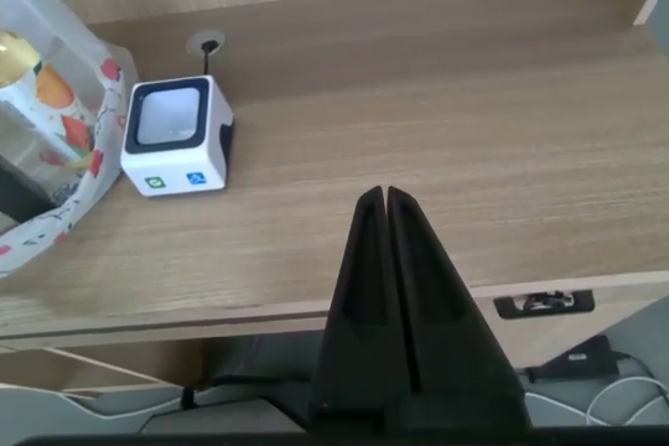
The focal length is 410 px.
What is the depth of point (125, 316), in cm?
37.6
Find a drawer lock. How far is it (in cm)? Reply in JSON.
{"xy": [546, 301], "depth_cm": 42.8}
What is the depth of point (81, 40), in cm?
46.1
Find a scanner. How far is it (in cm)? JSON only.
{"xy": [176, 136], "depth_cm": 40.0}
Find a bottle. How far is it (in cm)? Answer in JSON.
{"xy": [5, 62], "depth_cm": 37.2}
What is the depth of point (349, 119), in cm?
46.7
